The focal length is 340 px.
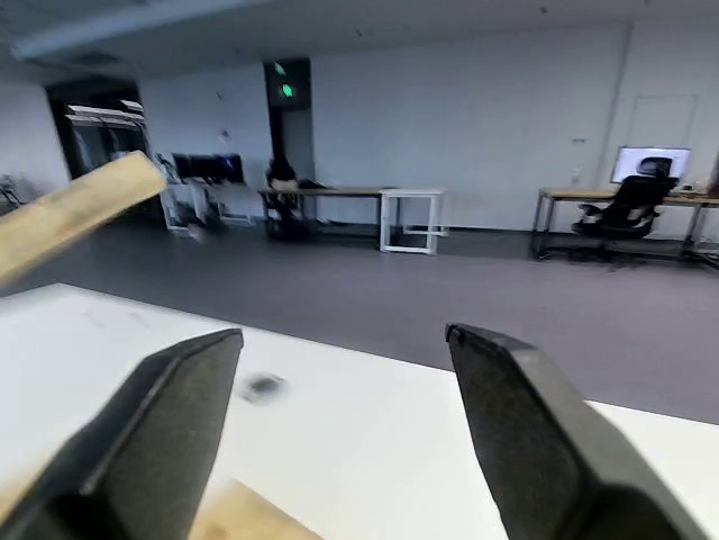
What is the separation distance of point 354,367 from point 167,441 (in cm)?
35.6

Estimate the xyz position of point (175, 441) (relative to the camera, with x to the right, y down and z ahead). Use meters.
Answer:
(-0.035, 0.029, 0.067)

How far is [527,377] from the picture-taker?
6.6 centimetres

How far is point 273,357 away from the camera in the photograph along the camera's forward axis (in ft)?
1.436

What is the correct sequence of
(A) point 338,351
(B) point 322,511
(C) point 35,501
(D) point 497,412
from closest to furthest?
(C) point 35,501
(D) point 497,412
(B) point 322,511
(A) point 338,351

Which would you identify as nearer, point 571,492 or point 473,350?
point 571,492

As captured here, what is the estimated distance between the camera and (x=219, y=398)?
87 millimetres

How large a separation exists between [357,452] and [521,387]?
26.3 cm

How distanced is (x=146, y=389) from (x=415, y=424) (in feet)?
0.989

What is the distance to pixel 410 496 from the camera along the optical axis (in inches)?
10.30

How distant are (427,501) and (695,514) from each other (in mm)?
196

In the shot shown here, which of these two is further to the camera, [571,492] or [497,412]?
[497,412]

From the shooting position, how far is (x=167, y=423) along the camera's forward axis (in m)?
0.065

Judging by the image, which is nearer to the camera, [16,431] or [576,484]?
[576,484]

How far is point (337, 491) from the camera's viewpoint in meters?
0.267

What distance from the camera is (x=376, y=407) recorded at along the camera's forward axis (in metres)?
0.349

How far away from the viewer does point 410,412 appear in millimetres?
344

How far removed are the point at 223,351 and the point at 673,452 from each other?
0.392 m

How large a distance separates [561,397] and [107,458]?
0.248 feet

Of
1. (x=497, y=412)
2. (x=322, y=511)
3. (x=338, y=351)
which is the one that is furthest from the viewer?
(x=338, y=351)

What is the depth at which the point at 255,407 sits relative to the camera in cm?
35.3

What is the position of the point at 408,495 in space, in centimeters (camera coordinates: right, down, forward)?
(4.0, 15.4, 26.3)

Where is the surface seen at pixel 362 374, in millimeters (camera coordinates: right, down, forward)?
(7, 93, 402)
